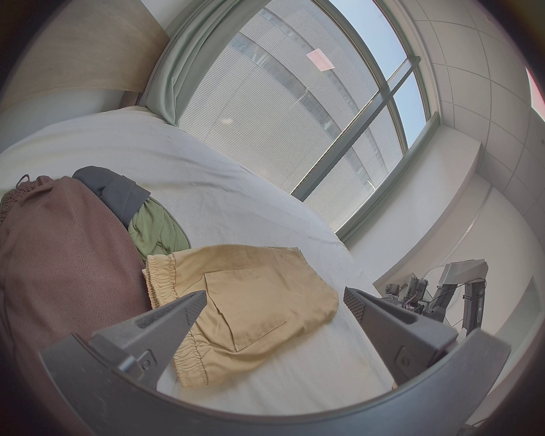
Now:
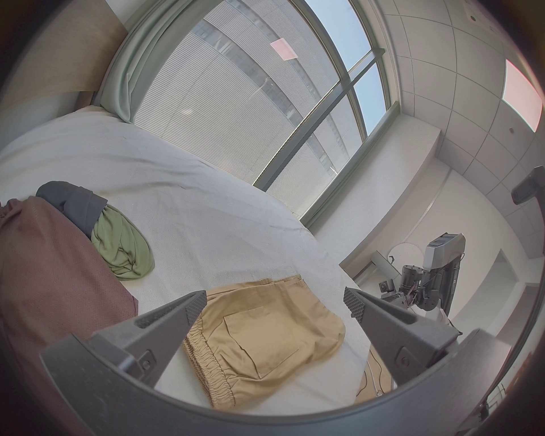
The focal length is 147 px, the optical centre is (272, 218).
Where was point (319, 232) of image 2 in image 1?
[354, 248]
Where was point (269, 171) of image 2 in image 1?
[308, 181]
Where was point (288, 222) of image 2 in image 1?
[325, 234]
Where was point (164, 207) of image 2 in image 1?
[207, 207]
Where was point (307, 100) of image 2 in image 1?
[344, 111]
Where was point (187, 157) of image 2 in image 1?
[229, 161]
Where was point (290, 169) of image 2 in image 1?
[329, 180]
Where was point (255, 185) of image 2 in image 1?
[292, 194]
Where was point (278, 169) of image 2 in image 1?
[317, 179]
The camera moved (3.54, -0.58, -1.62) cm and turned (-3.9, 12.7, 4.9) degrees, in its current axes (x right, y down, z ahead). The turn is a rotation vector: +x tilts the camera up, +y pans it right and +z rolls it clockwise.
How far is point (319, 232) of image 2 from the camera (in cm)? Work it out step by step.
In image 1: (354, 248)
Lens distortion: too large to triangulate
Depth by eye ≈ 220.2 cm
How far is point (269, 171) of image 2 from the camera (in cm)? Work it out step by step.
In image 1: (308, 181)
Lens distortion: small
Corrected for the turn = (308, 181) rotated by (3.9, -12.7, -4.9) degrees = (271, 170)
Parallax in x = 271 - 269 = 2 px, too small to triangulate
Depth by eye ≈ 152.9 cm
